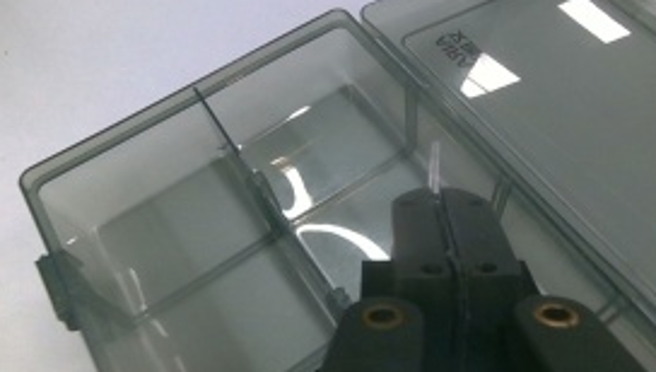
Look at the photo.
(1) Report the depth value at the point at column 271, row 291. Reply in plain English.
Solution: The camera sees the point at column 271, row 291 at a depth of 19.4 cm.
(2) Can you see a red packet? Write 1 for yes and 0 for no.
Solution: 0
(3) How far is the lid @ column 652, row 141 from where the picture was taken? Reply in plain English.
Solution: From the viewpoint of this photo, the lid @ column 652, row 141 is 20.0 cm away.
